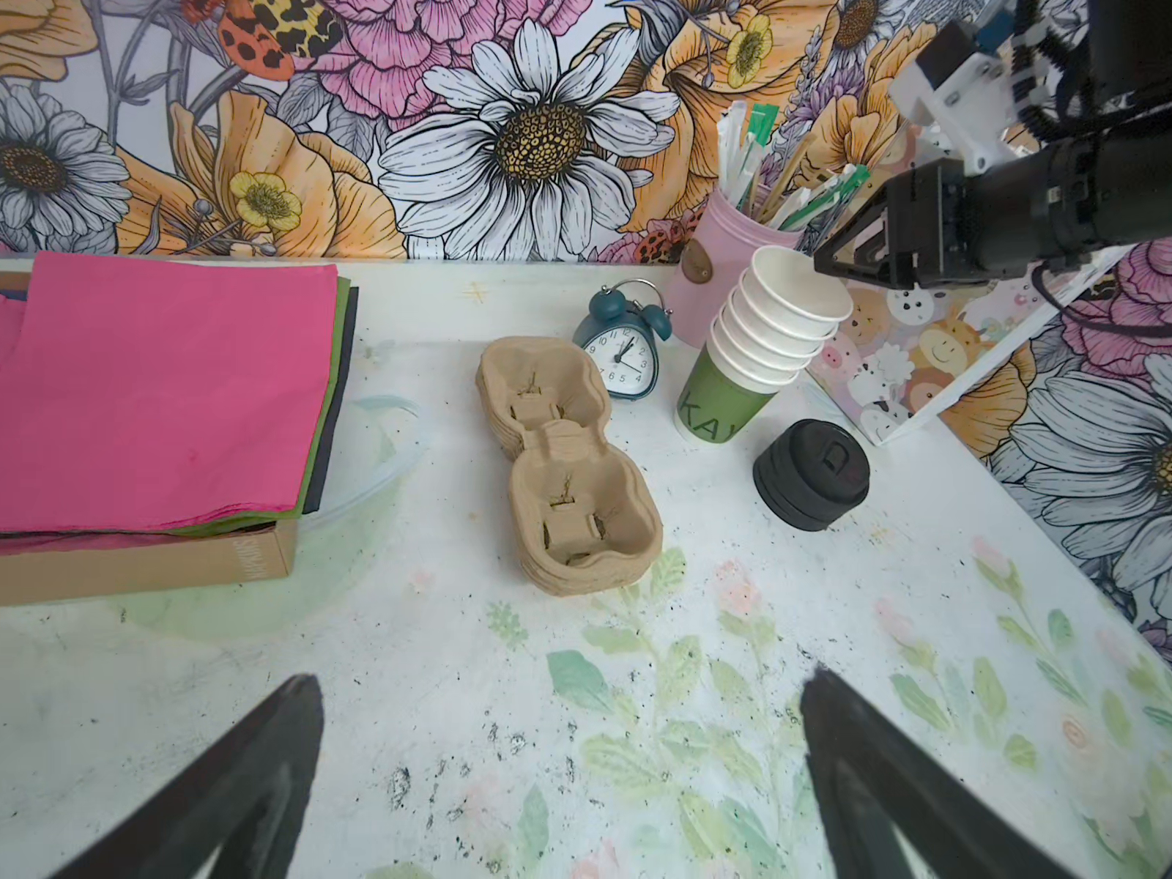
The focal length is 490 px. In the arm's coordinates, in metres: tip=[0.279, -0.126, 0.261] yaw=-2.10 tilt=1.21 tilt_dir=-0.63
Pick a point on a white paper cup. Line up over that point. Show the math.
White paper cup: at (804, 303)
Spot straight below the gripper: (443, 836)
Error right in the picture ≈ 0.219 m
Error up in the picture ≈ 0.299 m
Picture right, in the arm's axes = (cos(yaw), sin(yaw)) = (cos(-2.10), sin(-2.10)) = (-0.505, -0.863)
Picture up, in the arm's axes = (-sin(yaw), cos(yaw)) = (0.863, -0.505)
Move = error right × picture right + error up × picture up = 0.219 × (-0.505, -0.863) + 0.299 × (0.863, -0.505) = (0.147, -0.340) m
Target = tip + move = (0.279, -0.126) + (0.147, -0.340) = (0.426, -0.466) m
Length of the move = √(0.147² + (-0.340)²) = 0.370 m
Lined up already (within 0.02 m)? 0.370 ≥ 0.02, so no
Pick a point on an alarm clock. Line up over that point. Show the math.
Alarm clock: at (618, 331)
Spot straight below the gripper: (443, 836)
Error right in the picture ≈ 0.104 m
Error up in the picture ≈ 0.351 m
Picture right, in the arm's axes = (cos(yaw), sin(yaw)) = (cos(-2.10), sin(-2.10)) = (-0.505, -0.863)
Picture up, in the arm's axes = (-sin(yaw), cos(yaw)) = (0.863, -0.505)
Move = error right × picture right + error up × picture up = 0.104 × (-0.505, -0.863) + 0.351 × (0.863, -0.505) = (0.250, -0.267) m
Target = tip + move = (0.279, -0.126) + (0.250, -0.267) = (0.529, -0.393) m
Length of the move = √(0.250² + (-0.267)²) = 0.366 m
Lined up already (within 0.02 m)? 0.366 ≥ 0.02, so no
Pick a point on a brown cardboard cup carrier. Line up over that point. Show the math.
Brown cardboard cup carrier: at (579, 499)
Spot straight below the gripper: (443, 836)
Error right in the picture ≈ 0.076 m
Error up in the picture ≈ 0.201 m
Picture right, in the arm's axes = (cos(yaw), sin(yaw)) = (cos(-2.10), sin(-2.10)) = (-0.505, -0.863)
Picture up, in the arm's axes = (-sin(yaw), cos(yaw)) = (0.863, -0.505)
Move = error right × picture right + error up × picture up = 0.076 × (-0.505, -0.863) + 0.201 × (0.863, -0.505) = (0.135, -0.167) m
Target = tip + move = (0.279, -0.126) + (0.135, -0.167) = (0.414, -0.293) m
Length of the move = √(0.135² + (-0.167)²) = 0.215 m
Lined up already (within 0.02 m)? 0.215 ≥ 0.02, so no
